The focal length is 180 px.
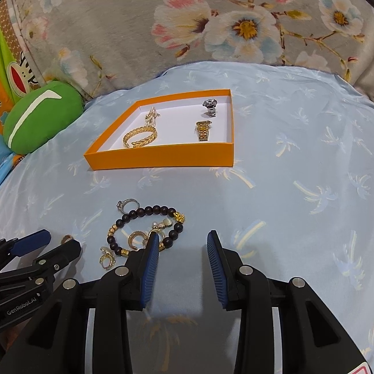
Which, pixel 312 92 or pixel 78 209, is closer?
pixel 78 209

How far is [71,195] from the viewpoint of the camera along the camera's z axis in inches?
8.52

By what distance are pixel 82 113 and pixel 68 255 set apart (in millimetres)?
544

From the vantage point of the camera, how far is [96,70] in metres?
0.460

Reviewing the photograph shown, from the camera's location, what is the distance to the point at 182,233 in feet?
0.486

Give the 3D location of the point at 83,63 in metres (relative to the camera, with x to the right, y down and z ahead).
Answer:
(-0.353, -0.435, 0.425)

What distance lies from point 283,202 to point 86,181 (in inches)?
10.01

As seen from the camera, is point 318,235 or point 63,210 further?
point 63,210

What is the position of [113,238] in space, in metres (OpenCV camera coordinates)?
(-0.068, 0.047, 0.151)

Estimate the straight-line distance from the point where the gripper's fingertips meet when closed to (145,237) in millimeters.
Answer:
40

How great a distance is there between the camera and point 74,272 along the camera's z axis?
0.133 meters

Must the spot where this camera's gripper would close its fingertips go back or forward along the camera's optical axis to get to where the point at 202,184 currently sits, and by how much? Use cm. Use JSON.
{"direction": "forward", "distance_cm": 5.8}

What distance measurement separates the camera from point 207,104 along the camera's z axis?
0.278 meters

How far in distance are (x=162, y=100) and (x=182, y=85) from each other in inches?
4.11

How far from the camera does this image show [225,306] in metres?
0.063

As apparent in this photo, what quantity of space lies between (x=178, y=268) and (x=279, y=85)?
41.9 cm

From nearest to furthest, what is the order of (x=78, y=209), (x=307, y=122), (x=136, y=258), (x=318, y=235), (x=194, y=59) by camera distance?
(x=136, y=258) < (x=318, y=235) < (x=78, y=209) < (x=307, y=122) < (x=194, y=59)

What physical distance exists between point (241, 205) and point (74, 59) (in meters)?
0.685

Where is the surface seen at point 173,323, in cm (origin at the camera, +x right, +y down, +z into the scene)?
(-0.9, 9.3, 9.6)

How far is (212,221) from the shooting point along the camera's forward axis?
0.496 feet

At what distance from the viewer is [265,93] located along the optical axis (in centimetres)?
32.4

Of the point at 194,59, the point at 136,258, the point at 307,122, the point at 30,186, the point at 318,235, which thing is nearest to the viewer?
the point at 136,258

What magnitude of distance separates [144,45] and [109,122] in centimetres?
28.0

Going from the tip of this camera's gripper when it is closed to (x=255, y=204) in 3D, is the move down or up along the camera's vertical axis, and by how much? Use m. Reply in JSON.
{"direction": "up", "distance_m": 0.026}

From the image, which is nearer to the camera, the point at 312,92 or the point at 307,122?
the point at 307,122

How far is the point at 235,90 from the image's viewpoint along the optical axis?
35.0 centimetres

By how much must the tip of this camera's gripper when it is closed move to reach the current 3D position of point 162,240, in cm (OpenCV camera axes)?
(-1.9, 0.4, 1.6)
